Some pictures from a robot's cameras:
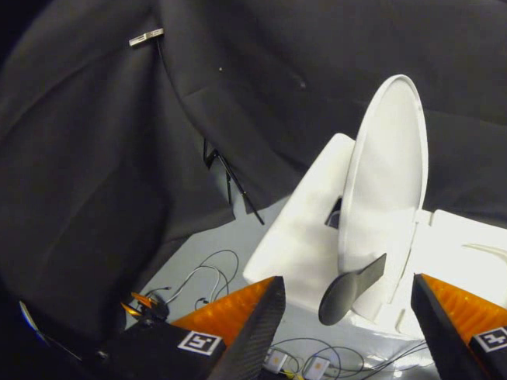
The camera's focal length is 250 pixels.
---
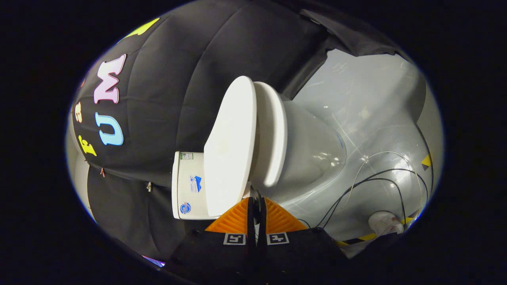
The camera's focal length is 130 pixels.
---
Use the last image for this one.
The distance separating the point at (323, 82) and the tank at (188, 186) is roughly eight hundred sixty-eight millimetres.
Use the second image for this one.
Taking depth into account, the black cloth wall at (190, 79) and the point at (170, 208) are one thousand two hundred sixty-six millimetres apart.
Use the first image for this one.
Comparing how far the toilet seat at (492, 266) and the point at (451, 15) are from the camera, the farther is the toilet seat at (492, 266).
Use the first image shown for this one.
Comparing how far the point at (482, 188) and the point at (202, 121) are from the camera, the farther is the point at (202, 121).
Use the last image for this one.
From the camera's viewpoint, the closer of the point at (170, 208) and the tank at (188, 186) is the tank at (188, 186).
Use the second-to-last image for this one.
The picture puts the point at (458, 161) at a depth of five hundred sixty-eight millimetres.
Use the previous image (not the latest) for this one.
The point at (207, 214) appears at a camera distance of one thousand two hundred twenty-eight millimetres.
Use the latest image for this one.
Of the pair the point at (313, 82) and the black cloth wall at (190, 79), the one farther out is the point at (313, 82).
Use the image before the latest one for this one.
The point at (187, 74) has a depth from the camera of seven hundred seventy millimetres.
